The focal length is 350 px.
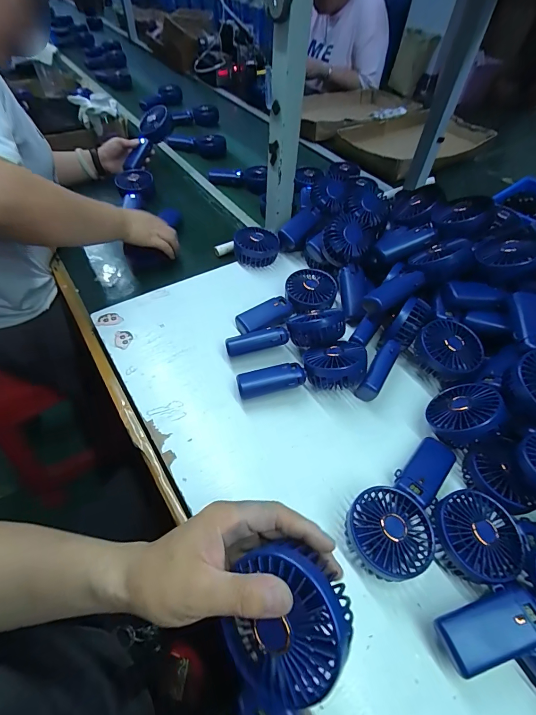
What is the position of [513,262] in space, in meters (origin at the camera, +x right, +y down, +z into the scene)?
(0.336, -0.130, 0.478)

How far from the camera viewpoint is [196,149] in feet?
3.71

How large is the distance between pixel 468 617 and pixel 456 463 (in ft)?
0.56

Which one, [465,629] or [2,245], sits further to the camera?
[2,245]

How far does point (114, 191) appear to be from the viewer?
0.91 metres

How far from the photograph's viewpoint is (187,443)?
0.45 m

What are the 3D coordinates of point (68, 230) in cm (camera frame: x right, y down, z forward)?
(-29.2, -18.5, 51.0)

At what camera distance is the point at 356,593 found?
0.36 meters

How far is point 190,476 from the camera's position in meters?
0.42

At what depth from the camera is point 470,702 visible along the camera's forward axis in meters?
0.31

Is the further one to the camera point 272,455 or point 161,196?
point 161,196

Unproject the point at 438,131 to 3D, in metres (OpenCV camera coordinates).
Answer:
(0.403, -0.532, 0.825)

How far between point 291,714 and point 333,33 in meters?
2.30

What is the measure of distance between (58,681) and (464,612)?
373mm

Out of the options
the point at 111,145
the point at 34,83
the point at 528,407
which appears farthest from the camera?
the point at 34,83

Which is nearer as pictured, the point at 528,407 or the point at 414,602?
the point at 414,602

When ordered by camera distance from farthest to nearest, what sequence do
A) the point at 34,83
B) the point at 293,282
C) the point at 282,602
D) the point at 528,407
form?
1. the point at 34,83
2. the point at 293,282
3. the point at 528,407
4. the point at 282,602

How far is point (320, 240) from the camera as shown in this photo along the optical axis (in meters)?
0.62

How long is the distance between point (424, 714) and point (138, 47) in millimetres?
2792

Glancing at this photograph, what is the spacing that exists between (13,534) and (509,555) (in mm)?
479

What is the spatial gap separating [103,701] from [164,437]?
0.26 metres

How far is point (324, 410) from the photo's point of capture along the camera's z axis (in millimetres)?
491

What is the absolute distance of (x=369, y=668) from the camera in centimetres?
32.1
